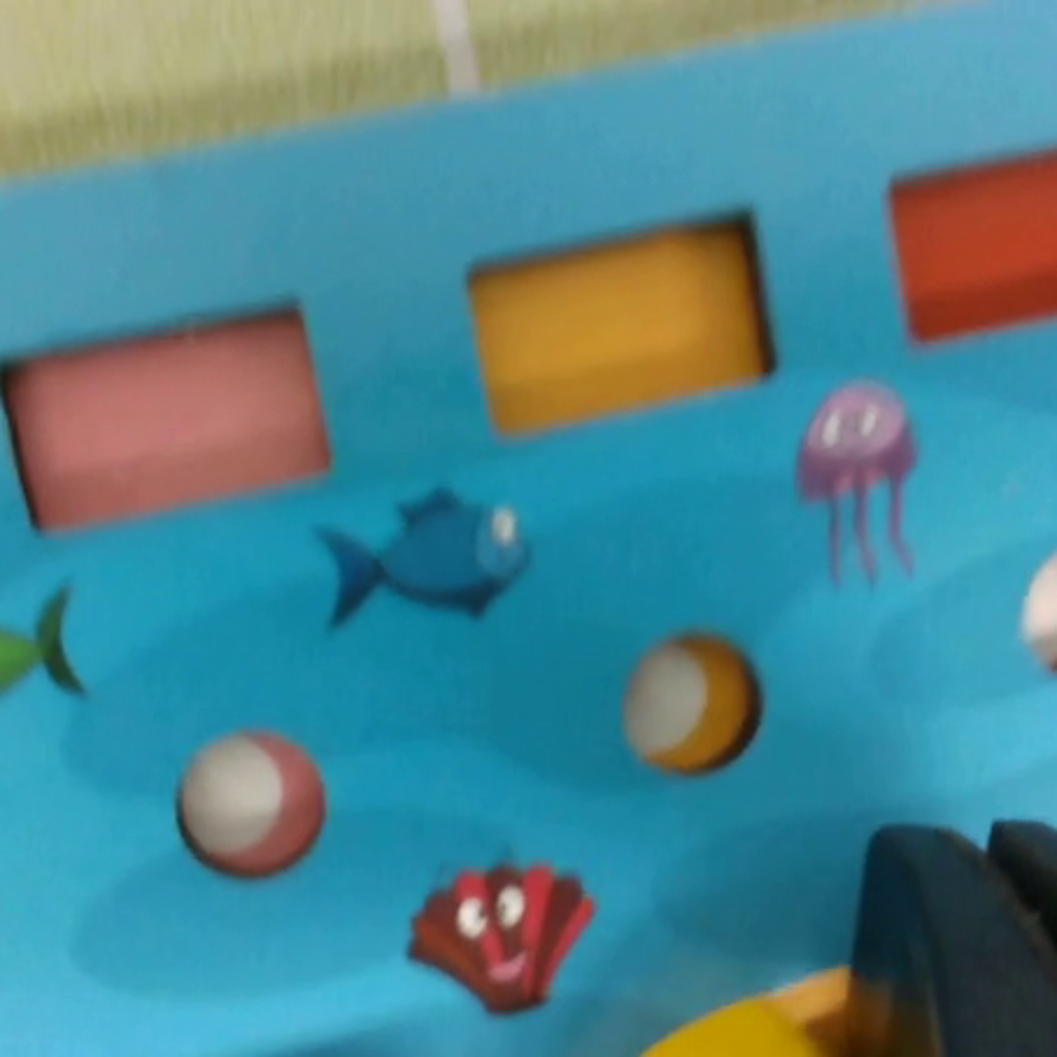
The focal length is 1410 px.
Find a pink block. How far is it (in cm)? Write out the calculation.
Pixel: (150, 424)
Edges: (16, 448), (314, 395)
Size in the image = sqrt((314 - 16)^2 + (448 - 395)^2) = 303 px
Real size ≈ 2.6 cm
Depth = focal length * real size / size in the image = 1410 * 2.6 / 303 = 12.1 cm
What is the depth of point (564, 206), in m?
0.123
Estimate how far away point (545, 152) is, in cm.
12.3
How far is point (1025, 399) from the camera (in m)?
0.129
